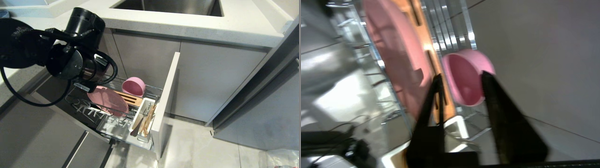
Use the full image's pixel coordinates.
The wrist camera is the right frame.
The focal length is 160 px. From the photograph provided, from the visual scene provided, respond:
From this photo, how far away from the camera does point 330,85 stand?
0.748 meters

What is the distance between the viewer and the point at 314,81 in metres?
0.721

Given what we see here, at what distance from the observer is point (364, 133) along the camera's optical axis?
0.808 m

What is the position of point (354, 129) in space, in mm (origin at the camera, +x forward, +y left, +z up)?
(786, 491, -232)

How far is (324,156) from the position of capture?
52.2 centimetres

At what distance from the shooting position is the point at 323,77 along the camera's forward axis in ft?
2.423

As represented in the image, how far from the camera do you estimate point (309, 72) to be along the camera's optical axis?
714 millimetres

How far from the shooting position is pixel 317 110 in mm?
720

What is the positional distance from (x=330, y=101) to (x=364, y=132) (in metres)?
0.225

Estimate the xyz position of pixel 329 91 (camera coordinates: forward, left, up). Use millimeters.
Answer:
(746, 586, -38)

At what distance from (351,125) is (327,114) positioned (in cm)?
11.5

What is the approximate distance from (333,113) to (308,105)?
0.334ft

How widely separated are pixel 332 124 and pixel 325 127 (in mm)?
29

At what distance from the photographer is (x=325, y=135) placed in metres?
0.731
